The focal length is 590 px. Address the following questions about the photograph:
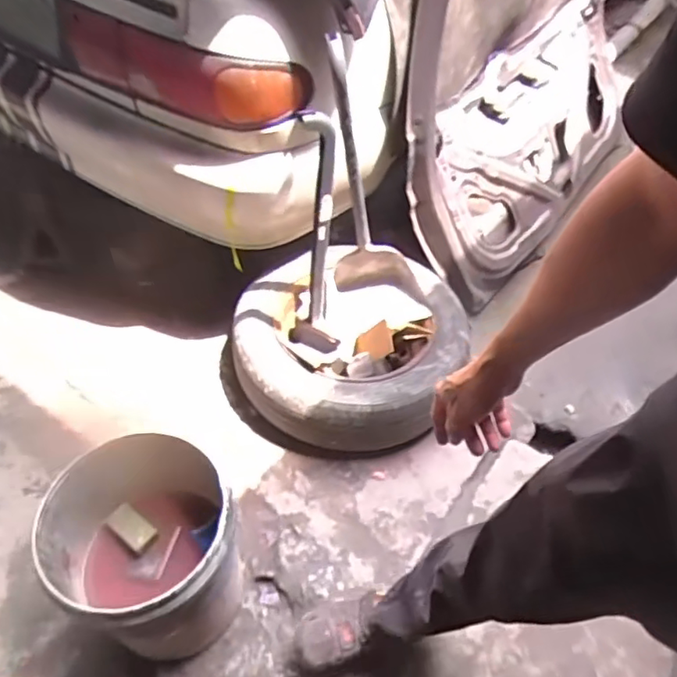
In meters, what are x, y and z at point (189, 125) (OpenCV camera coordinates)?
(-0.318, -0.455, 1.277)

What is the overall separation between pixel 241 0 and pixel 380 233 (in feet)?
2.044

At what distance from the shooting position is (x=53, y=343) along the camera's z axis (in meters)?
1.601

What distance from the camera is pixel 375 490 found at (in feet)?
4.429

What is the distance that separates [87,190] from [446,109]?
3.318 feet

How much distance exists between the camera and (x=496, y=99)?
1.755 metres

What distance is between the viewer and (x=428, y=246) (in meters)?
1.600

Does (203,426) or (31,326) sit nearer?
(203,426)

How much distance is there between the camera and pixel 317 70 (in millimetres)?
1206

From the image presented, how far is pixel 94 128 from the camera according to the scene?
138.6cm

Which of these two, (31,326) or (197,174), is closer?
(197,174)

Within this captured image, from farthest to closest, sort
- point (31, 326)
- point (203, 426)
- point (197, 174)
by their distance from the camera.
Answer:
point (31, 326)
point (203, 426)
point (197, 174)

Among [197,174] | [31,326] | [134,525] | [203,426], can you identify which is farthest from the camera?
[31,326]

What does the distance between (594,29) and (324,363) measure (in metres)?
1.541

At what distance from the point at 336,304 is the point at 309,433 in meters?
0.354

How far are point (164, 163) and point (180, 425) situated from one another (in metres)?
0.621

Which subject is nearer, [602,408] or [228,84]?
[228,84]

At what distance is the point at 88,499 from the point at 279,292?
2.192ft

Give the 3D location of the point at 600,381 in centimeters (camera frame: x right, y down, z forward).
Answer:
(68.1, 11.2, 153.1)

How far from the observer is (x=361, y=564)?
47.93 inches

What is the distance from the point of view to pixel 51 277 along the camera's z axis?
5.670 ft

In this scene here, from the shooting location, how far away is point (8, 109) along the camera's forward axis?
1.561 m

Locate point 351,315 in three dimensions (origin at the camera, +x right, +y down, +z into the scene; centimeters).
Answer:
(3.5, -6.0, 154.0)
